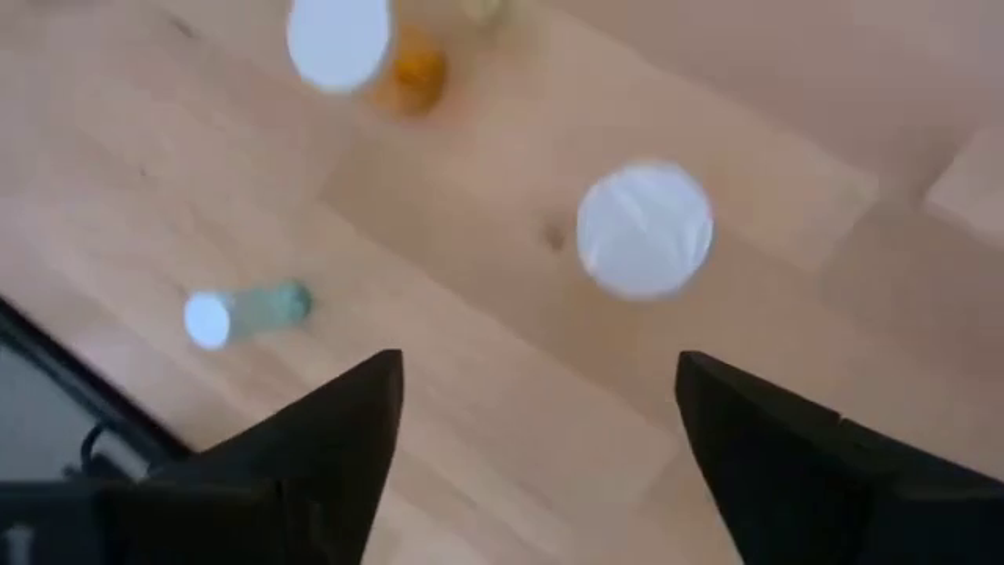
[request] I'm trying to figure out the layout here. Is the white-capped bottle at column 643, row 231 on the left or the right of the small greenish bottle at column 248, row 311 in the photo?
[reply] right
[request] Toward the orange bottle at column 369, row 51, how far does the white-capped bottle at column 643, row 231 need to go in each camera direction: left/right, up/down, forward/back?
[reply] 9.7 centimeters left; 7.0 centimeters up; 2.0 centimeters forward
[request] with the orange bottle at column 369, row 51 as reference, is the small greenish bottle at column 248, row 311 up or down in the image
[reply] down
[request] At a 10 centimeters opening, is the white-capped bottle at column 643, row 231 narrow enough for the gripper fingers? (yes/no)
[reply] yes
